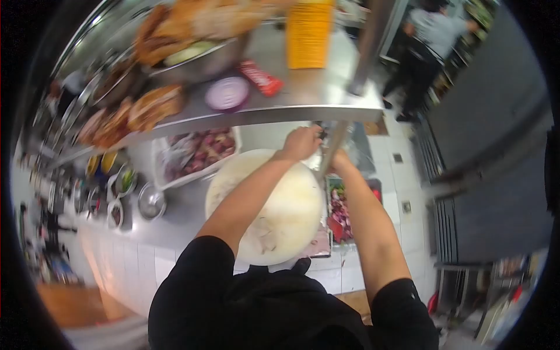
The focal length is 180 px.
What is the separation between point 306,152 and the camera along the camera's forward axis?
0.46 metres

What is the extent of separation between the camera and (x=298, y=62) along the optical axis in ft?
0.69

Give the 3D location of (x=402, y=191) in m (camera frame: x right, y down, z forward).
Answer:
(1.145, 0.200, 1.471)

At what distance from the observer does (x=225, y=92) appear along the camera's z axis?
0.625ft

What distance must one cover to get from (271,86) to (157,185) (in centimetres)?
62.1

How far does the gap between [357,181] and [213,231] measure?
1.108 ft

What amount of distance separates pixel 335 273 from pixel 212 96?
4.633 ft

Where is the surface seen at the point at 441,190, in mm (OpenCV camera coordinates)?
(1359, 173, 1103)

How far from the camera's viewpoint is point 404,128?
63.96 inches

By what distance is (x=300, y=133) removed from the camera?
466 millimetres

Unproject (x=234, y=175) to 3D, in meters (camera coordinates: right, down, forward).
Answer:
(-0.156, 0.015, 0.541)

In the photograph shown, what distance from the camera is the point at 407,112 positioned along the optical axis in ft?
5.08

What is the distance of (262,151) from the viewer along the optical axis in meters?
0.58

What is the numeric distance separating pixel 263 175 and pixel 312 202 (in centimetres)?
18.9

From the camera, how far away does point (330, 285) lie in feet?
3.94

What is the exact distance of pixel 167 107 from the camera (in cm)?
19.1
